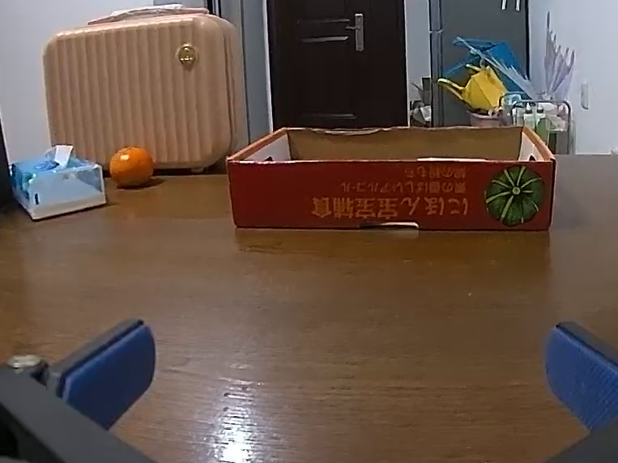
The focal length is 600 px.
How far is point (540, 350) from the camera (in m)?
0.354
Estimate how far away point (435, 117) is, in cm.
360.1
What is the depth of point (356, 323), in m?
0.404
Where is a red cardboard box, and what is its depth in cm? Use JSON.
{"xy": [402, 175], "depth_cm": 58.0}
